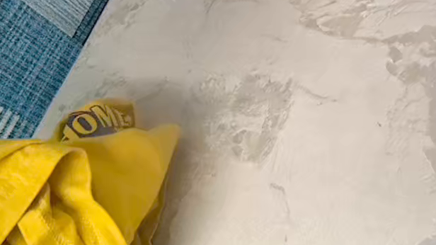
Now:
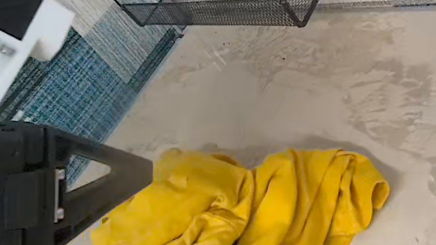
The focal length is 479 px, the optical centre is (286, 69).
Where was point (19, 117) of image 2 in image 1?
out of view
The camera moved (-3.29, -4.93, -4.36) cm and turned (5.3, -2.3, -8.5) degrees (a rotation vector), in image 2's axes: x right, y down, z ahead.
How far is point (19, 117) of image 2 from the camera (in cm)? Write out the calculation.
Same point in image 1: out of view, so can't triangulate
Estimated depth: about 71.9 cm
